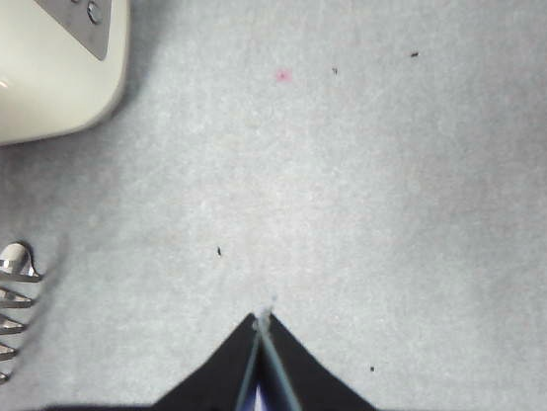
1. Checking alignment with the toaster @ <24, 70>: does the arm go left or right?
Left.
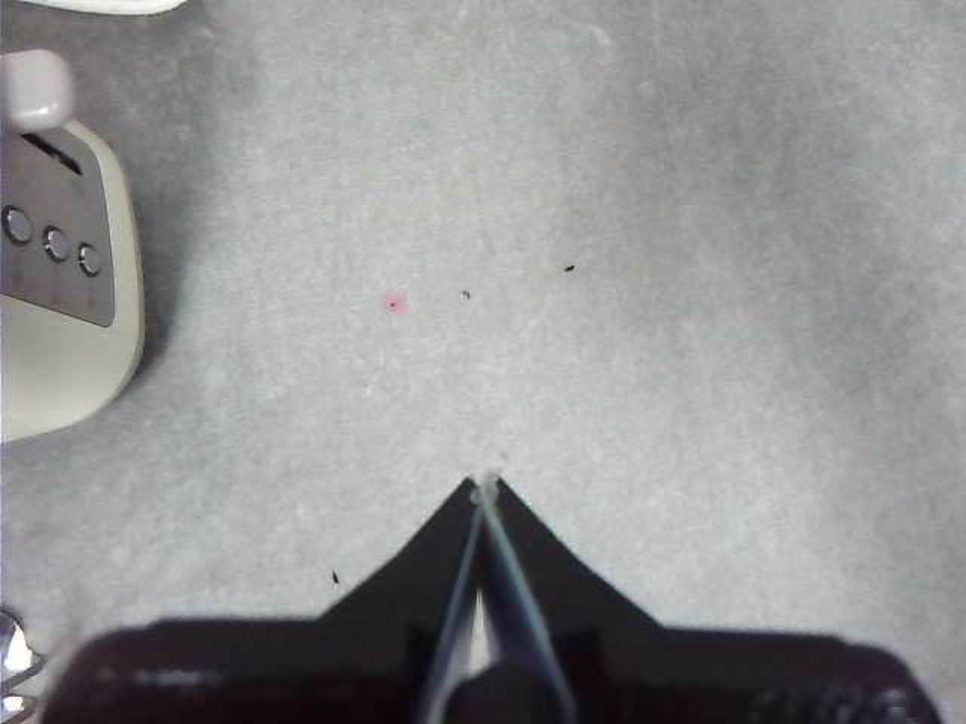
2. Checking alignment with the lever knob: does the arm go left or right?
Left.
